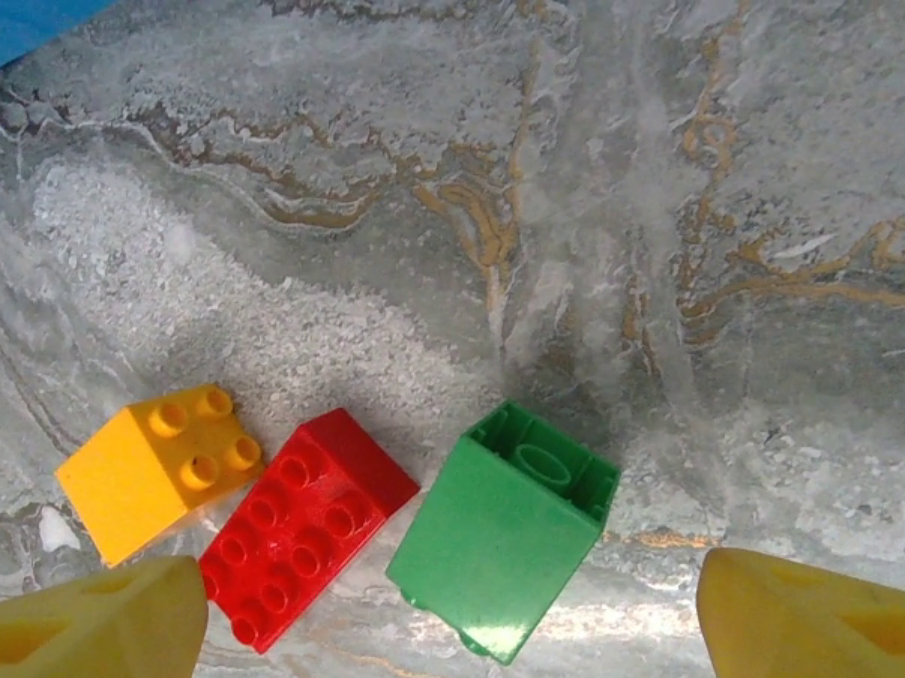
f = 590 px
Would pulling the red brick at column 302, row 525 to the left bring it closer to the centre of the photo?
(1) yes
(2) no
(2) no
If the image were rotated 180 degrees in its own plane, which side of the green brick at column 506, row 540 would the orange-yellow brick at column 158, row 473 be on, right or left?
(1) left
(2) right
(2) right
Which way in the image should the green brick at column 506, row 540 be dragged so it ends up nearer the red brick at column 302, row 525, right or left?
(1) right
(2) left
(2) left
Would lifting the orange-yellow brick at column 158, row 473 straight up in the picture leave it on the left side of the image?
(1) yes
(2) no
(1) yes
